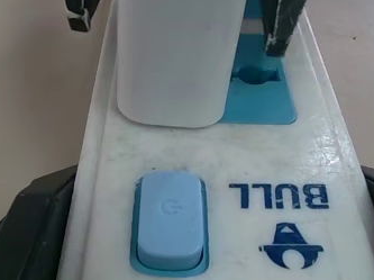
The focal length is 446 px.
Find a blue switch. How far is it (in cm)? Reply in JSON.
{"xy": [169, 220], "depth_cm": 7.5}
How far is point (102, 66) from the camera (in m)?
0.112
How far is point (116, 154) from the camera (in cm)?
9.1
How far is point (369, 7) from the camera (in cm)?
19.0
